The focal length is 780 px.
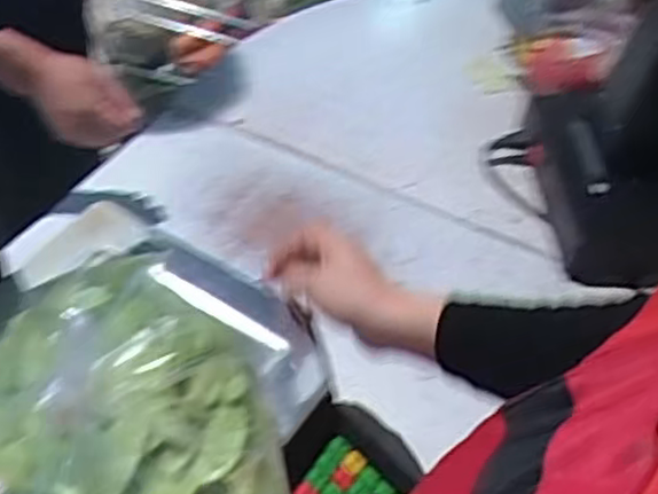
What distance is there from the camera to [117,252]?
69.0 centimetres

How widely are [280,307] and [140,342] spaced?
0.178 m

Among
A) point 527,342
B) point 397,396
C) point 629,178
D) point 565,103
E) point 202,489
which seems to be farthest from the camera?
point 565,103

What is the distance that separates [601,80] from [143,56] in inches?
31.34

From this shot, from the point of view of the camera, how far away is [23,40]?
0.782 m

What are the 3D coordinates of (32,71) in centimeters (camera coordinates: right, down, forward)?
(-32.5, -19.4, 82.3)

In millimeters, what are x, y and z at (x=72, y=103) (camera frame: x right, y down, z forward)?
(-274, -154, 809)

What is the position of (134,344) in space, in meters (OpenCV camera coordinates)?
(-0.134, 0.067, 0.519)

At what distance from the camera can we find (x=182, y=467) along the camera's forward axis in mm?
484

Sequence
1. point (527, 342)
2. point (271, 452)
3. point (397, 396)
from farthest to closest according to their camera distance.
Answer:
point (397, 396) → point (527, 342) → point (271, 452)

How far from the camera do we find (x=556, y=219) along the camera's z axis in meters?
0.929

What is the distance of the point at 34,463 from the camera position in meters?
0.488

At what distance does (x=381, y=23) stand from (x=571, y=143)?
0.408m

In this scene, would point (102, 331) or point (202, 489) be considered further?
point (102, 331)

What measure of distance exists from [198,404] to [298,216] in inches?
17.75

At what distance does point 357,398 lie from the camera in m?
0.786

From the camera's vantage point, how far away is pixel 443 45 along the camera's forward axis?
1246mm

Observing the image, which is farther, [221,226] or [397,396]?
[221,226]

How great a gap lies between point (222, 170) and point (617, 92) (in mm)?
442

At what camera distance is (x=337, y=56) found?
3.880 feet

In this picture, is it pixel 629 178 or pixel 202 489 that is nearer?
pixel 202 489

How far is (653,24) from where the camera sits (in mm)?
847

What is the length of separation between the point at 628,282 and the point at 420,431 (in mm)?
283
